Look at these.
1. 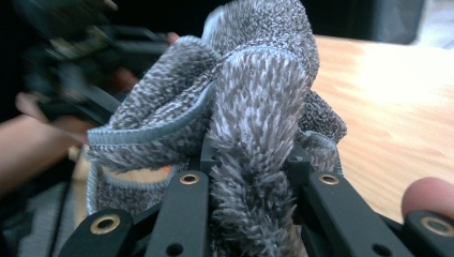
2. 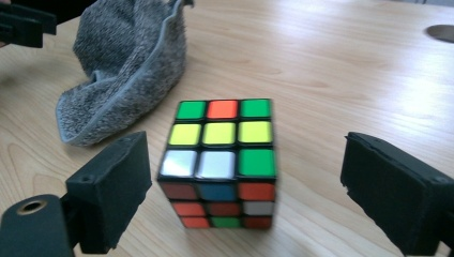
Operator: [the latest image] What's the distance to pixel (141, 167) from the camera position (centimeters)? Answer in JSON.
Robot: {"answer_cm": 8.5}
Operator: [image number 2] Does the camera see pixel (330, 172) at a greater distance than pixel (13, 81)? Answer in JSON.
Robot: {"answer": false}
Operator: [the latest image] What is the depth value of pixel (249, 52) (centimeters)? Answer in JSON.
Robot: {"answer_cm": 28.7}
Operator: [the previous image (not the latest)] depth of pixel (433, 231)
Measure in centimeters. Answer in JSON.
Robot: {"answer_cm": 5.4}
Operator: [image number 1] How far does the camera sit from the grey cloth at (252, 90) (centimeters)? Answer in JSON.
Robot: {"answer_cm": 8.6}
